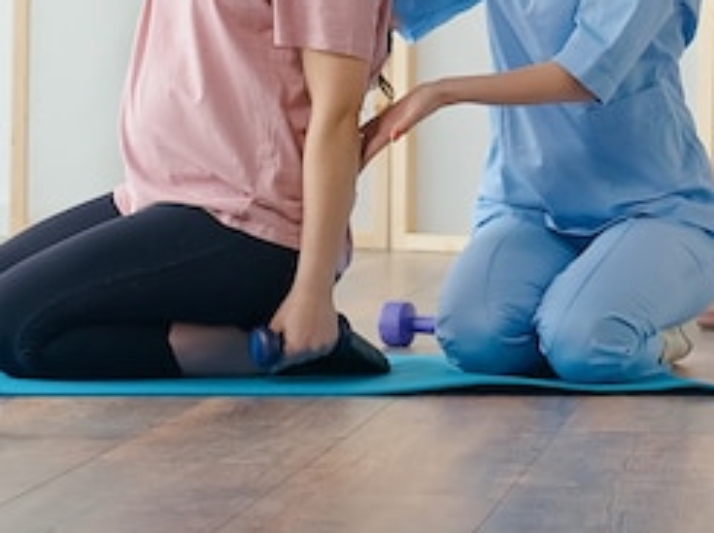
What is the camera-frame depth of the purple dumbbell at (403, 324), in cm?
390.8
